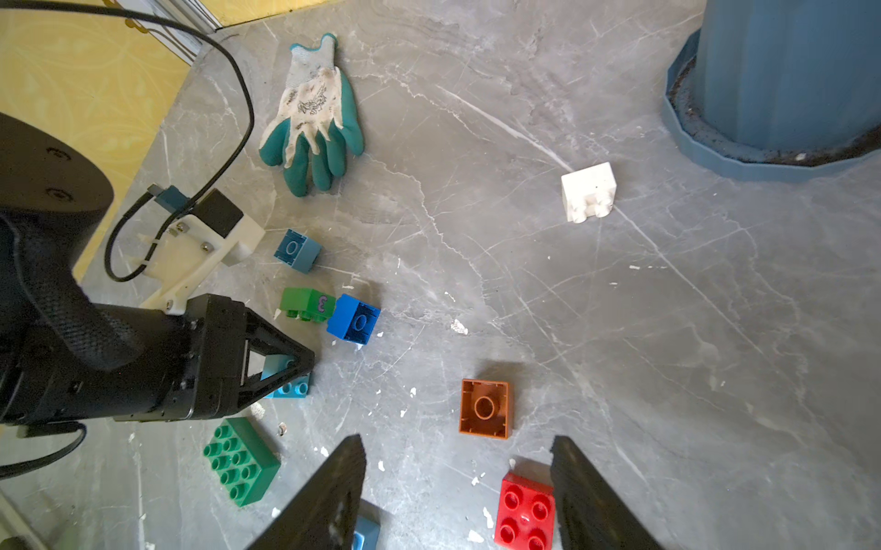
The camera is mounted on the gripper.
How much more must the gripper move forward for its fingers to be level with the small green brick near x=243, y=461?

Ignoring sideways offset, the small green brick near x=243, y=461 is ahead of the fingertips along the gripper's axis by 9.9 cm.

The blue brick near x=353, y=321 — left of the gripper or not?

Yep.

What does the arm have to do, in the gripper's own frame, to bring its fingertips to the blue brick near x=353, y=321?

In gripper coordinates, the offset from the fingertips to the blue brick near x=353, y=321 is 8.1 cm to the left, 5.7 cm down and 15.0 cm forward.

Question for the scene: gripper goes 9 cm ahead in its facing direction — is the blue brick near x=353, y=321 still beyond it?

Yep.

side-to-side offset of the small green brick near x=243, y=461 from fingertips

The left/right displacement of the small green brick near x=243, y=461 relative to the tool tip is 17.0 cm to the left.

